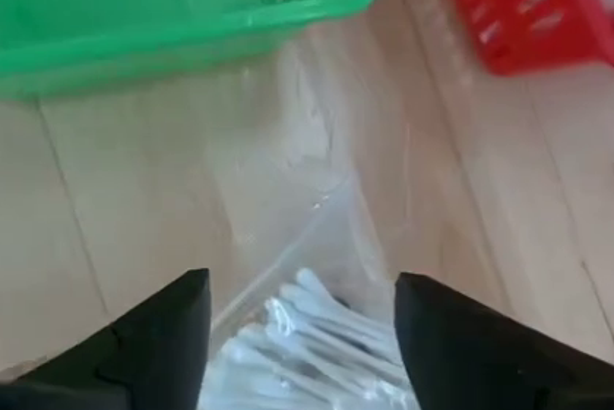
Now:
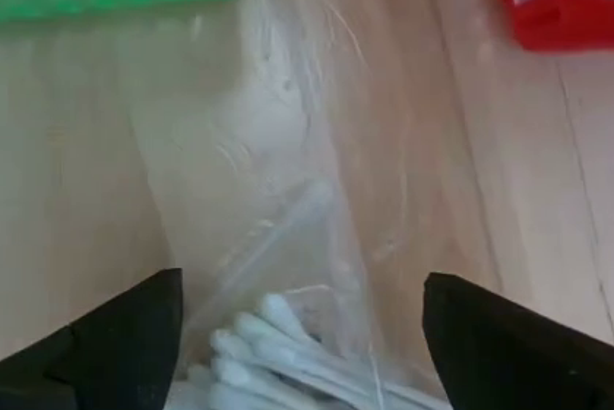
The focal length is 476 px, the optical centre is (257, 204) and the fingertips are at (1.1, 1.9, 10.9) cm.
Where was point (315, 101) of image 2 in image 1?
[334, 123]
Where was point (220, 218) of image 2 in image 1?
[269, 213]
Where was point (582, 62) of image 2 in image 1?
[547, 83]
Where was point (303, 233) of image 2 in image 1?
[330, 222]
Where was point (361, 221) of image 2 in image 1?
[375, 210]
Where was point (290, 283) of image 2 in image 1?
[325, 257]
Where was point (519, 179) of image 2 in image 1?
[502, 174]
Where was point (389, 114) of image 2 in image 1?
[392, 130]
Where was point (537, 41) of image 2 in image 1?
[500, 69]
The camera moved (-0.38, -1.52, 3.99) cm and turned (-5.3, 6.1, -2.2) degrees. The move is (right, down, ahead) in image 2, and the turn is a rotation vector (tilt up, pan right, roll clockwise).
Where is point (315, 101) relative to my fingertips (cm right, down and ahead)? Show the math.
In image 1: (334, 123)
Lens distortion: small
Corrected for the turn = (334, 123) rotated by (5.3, -6.1, 2.2) degrees = (288, 80)
Parallax in x = 288 − 315 = -27 px
Pixels from centre = 288 − 257 = 31 px
Depth = (focal length × move right − pixels from centre × move ahead) / parallax = (476 × (-0.38) − 31 × 3.99) / (-27) = (-180.88 − 123.69) / (-27) = -304.57 / (-27) = 11.3 cm
Right of the camera = (x − centre x) × depth / focal length = (315 − 257) × 11.3 / 476 = 1.4 cm
Down from the camera = (y − centre y) × depth / focal length = (101 − 204) × 11.3 / 476 = -2.4 cm
Offset = (right, down, depth) − fingertips = (1.4, -2.4, 11.3) − (1.1, 1.9, 10.9) = (0.3, -4.3, 0.4) cm
If I closed now, would that point be between the fingertips? no
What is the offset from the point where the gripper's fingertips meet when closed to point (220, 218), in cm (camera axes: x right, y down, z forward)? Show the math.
In image 1: (269, 213)
Lens distortion: small
Corrected for the turn = (269, 213) rotated by (5.3, -6.1, 2.2) degrees = (219, 168)
Parallax in y = 168 − 218 = -50 px
Pixels from centre = 168 − 204 = -36 px
Depth = (focal length × move down − pixels from centre × move ahead) / parallax = (476 × (-1.52) − (-36) × 3.99) / (-50) = (-723.52 − (-143.64)) / (-50) = -579.88 / (-50) = 11.6 cm
Right of the camera = (x − centre x) × depth / focal length = (220 − 257) × 11.6 / 476 = -0.9 cm
Down from the camera = (y − centre y) × depth / focal length = (218 − 204) × 11.6 / 476 = 0.3 cm
Offset = (right, down, depth) − fingertips = (-0.9, 0.3, 11.6) − (1.1, 1.9, 10.9) = (-2.0, -1.6, 0.7) cm
If I closed now, would that point be between the fingertips? maybe
